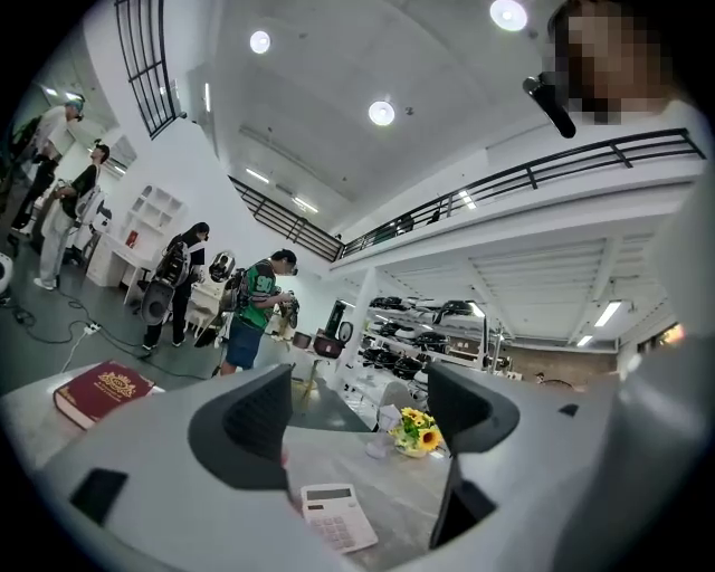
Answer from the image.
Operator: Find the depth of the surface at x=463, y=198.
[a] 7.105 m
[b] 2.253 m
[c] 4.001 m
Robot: [b] 2.253 m
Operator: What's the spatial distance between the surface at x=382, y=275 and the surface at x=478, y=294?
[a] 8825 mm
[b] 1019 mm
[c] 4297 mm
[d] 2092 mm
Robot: [d] 2092 mm
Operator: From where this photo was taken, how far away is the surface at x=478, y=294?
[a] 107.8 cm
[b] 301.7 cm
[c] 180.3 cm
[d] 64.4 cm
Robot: [b] 301.7 cm
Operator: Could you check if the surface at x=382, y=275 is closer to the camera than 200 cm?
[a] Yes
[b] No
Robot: [b] No
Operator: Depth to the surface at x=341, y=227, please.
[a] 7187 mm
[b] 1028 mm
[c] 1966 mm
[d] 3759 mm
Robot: [a] 7187 mm
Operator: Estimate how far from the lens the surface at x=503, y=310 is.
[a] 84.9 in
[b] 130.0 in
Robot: [b] 130.0 in
